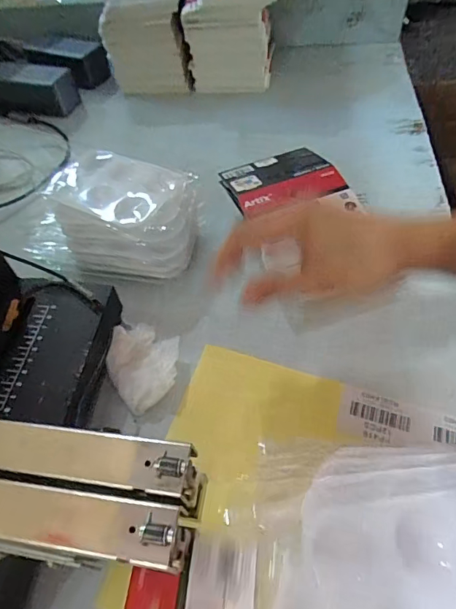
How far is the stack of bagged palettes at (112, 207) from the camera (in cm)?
44.2
